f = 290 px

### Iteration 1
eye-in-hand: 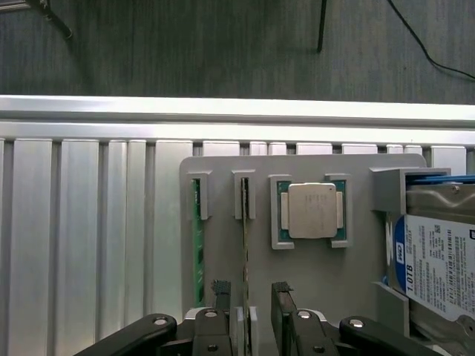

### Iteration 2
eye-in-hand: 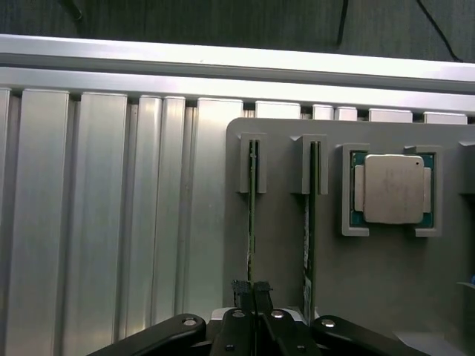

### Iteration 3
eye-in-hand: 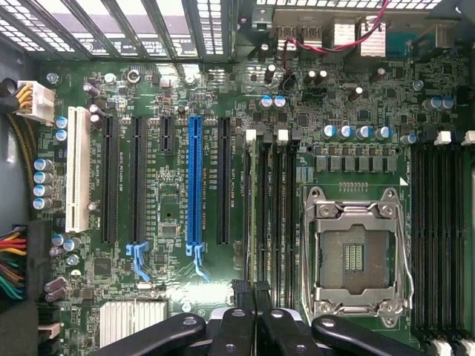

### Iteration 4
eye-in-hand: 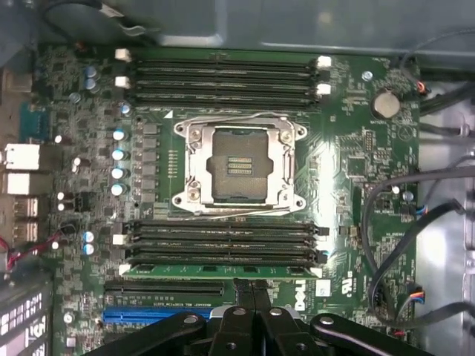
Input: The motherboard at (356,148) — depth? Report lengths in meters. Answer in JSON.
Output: {"value_m": 0.232}
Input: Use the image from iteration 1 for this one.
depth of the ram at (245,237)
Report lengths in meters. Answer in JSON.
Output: {"value_m": 0.224}
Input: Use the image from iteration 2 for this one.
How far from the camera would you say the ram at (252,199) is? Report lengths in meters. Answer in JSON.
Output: {"value_m": 0.169}
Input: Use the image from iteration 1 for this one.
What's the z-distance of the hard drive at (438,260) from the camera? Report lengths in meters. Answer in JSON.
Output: {"value_m": 0.178}
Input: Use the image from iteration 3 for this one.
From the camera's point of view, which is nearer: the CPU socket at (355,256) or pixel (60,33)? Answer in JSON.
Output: {"value": "pixel (60,33)"}
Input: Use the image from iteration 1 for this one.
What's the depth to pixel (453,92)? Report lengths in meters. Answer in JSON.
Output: {"value_m": 1.144}
